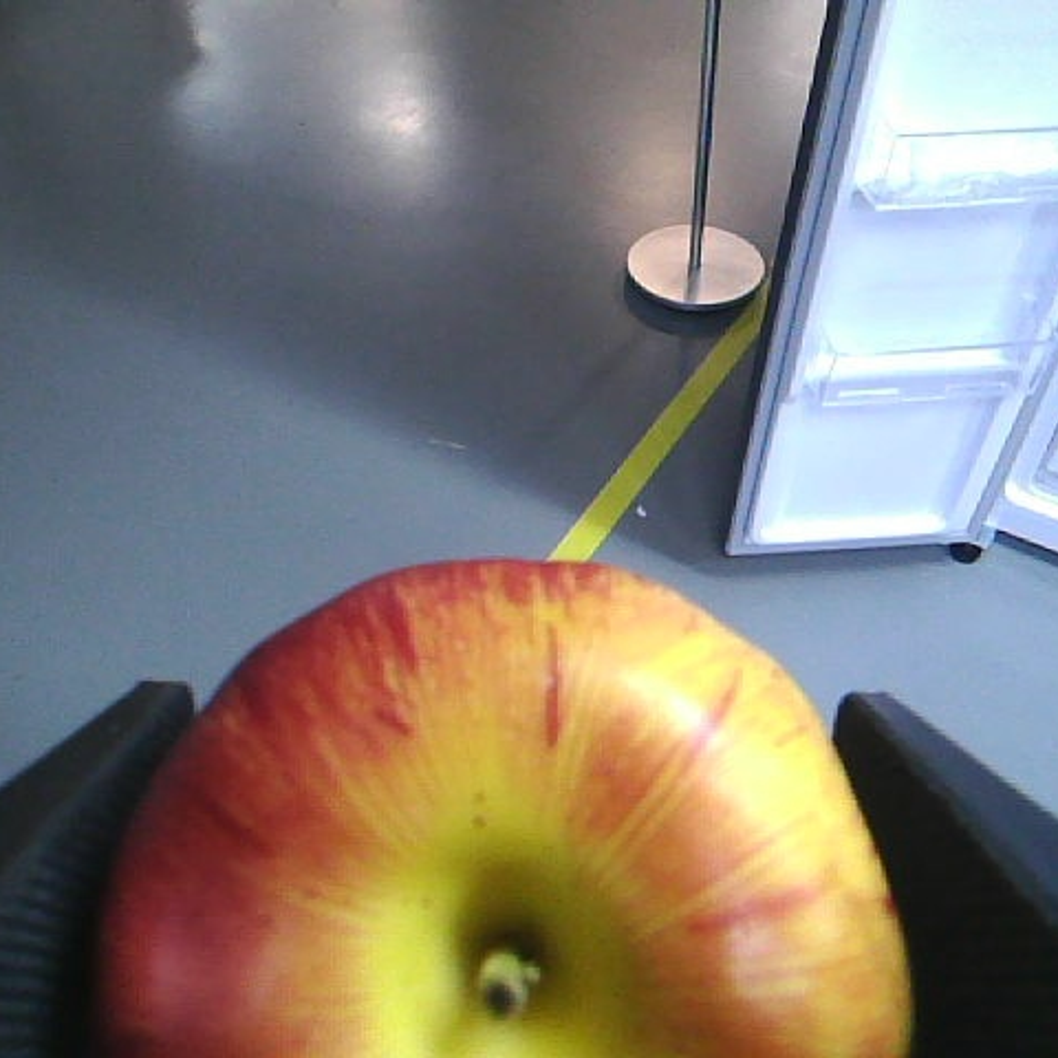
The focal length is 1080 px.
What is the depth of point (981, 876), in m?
0.09
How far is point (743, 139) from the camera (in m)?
2.59
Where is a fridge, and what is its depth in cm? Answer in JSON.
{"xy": [995, 340], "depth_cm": 133.6}
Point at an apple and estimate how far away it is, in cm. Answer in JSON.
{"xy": [505, 810], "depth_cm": 8.8}
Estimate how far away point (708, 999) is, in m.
0.08
